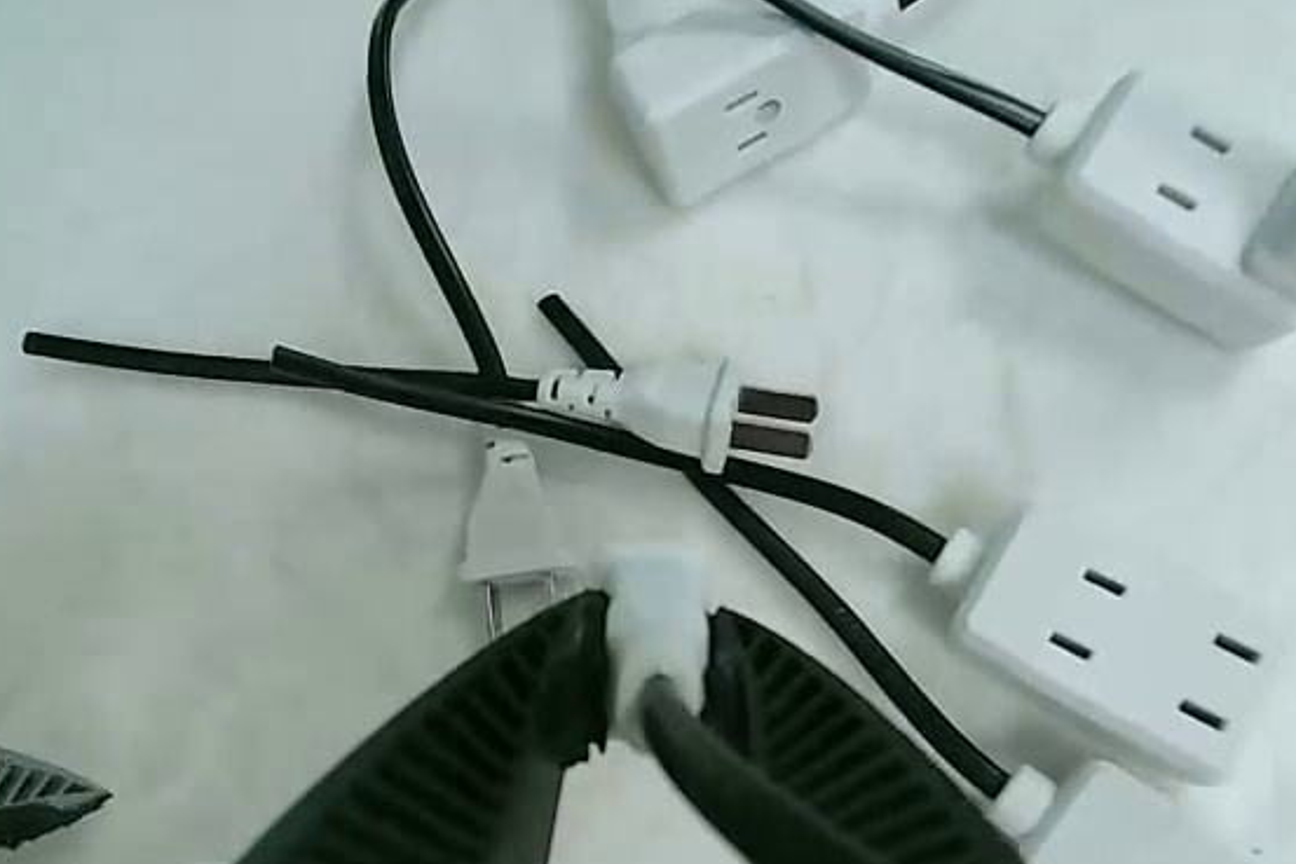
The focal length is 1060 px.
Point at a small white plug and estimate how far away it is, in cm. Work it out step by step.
Pixel: (694, 410)
Endpoints: (598, 370), (809, 453)
Apparent size = √((809 - 598)² + (453 - 370)²) = 227 px
Physical size ≈ 4.4 cm
Distance from the camera = focal length × physical size / apparent size = 1060 × 4.4 / 227 = 20.5 cm
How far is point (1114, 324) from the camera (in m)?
0.200
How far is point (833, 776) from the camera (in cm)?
10.2
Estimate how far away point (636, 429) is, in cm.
20.3
